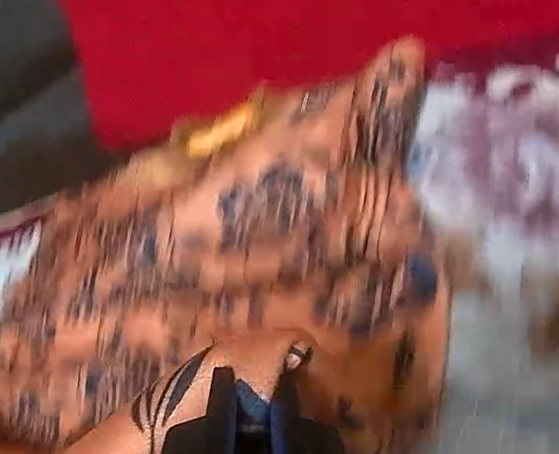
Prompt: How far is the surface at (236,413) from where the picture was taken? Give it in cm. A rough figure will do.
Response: 10 cm

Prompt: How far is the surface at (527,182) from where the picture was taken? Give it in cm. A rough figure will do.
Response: 25 cm

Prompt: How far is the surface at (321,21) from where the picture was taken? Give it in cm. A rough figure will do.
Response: 43 cm

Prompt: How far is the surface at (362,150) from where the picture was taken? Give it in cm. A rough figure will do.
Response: 31 cm

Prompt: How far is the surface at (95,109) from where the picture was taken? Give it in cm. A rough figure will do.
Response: 56 cm

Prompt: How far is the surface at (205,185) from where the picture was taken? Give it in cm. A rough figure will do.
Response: 37 cm

